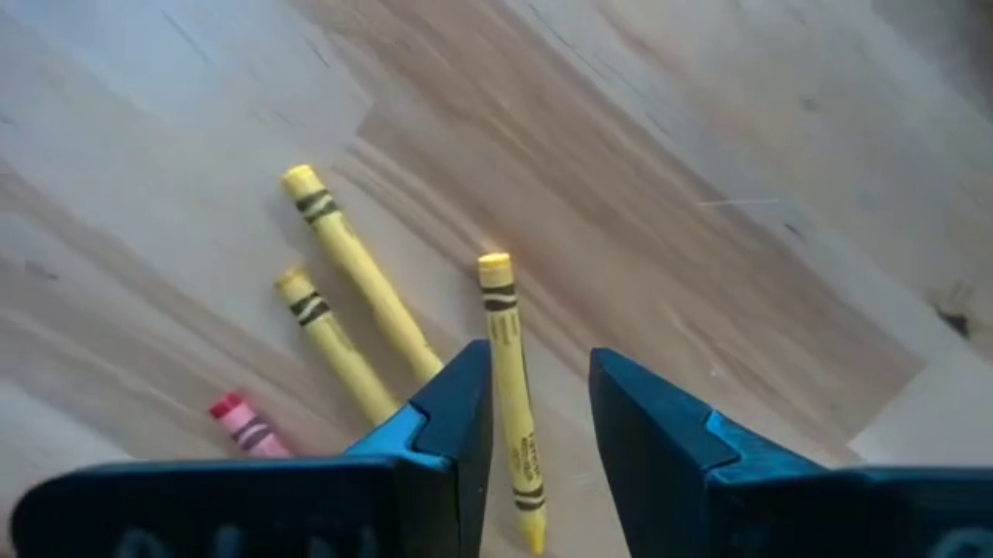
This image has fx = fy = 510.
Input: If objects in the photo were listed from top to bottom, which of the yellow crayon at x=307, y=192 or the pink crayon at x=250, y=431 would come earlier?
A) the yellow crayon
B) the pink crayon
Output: A)
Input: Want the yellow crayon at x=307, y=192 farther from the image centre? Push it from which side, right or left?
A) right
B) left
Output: A)
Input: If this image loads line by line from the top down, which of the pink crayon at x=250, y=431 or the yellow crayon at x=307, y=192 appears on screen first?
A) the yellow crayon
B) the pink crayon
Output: A)
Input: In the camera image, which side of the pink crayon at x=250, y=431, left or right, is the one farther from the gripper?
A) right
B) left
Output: B)
